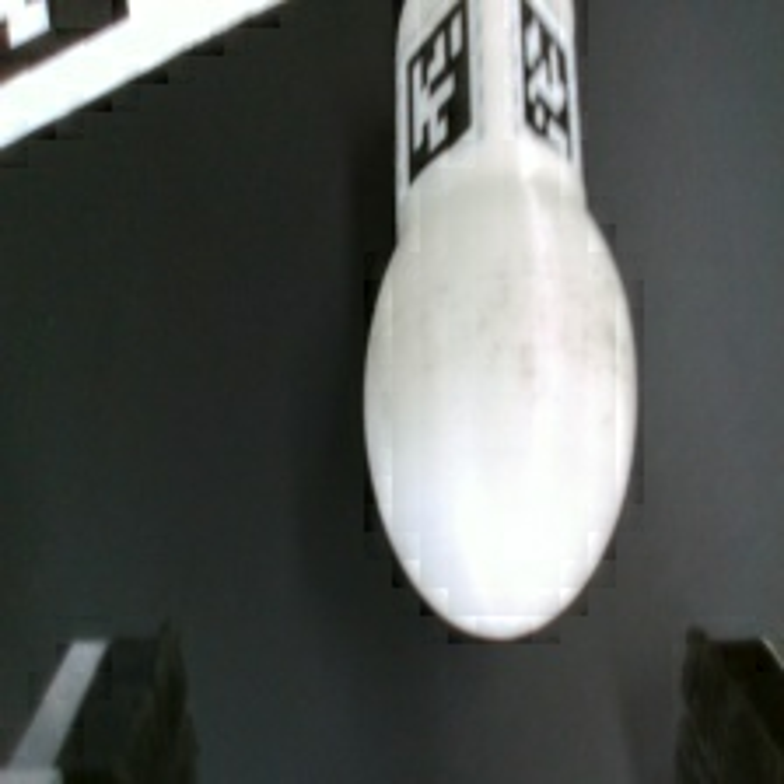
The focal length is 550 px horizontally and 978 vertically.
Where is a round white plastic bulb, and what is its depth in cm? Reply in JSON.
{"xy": [502, 376], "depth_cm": 10.1}
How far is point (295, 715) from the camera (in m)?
0.151
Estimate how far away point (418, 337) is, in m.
0.108
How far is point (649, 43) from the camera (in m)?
0.169
